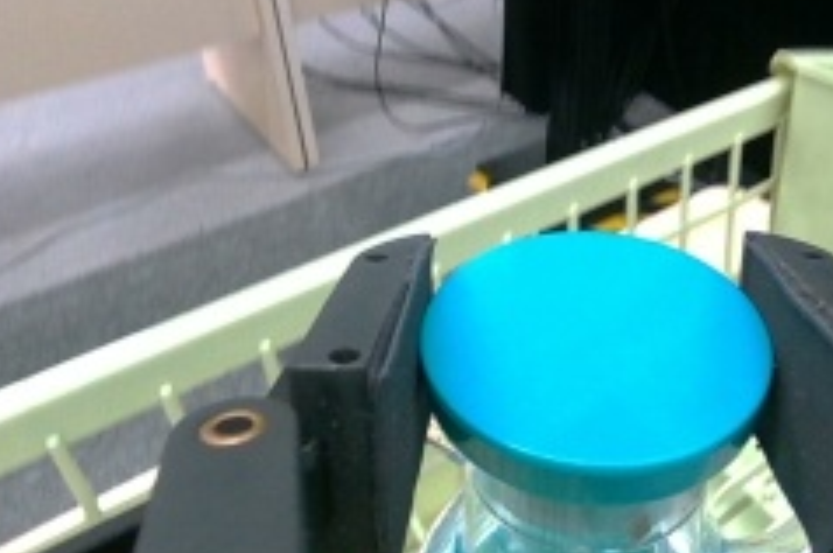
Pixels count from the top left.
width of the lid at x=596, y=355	4 centimeters.
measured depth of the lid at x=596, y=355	8 centimeters.
